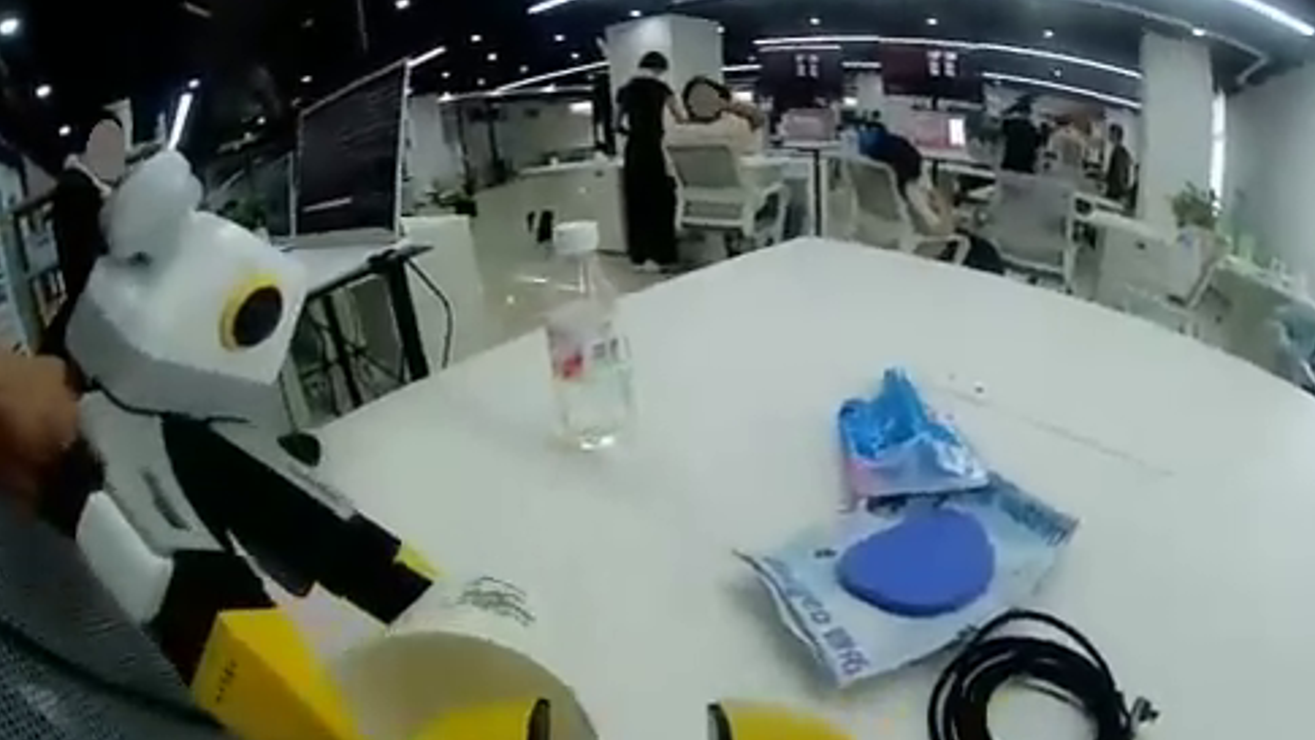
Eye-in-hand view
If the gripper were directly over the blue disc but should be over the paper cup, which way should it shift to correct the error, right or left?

Left.

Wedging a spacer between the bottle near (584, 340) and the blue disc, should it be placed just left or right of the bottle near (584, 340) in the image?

Right.

